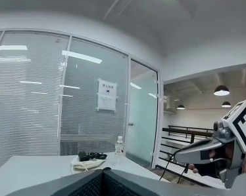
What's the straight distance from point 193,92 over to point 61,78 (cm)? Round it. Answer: 368
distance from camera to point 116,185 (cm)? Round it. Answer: 7
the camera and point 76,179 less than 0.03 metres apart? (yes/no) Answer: no
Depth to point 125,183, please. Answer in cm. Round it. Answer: 6
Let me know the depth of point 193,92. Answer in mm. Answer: 3129
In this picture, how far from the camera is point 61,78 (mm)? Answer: 1216
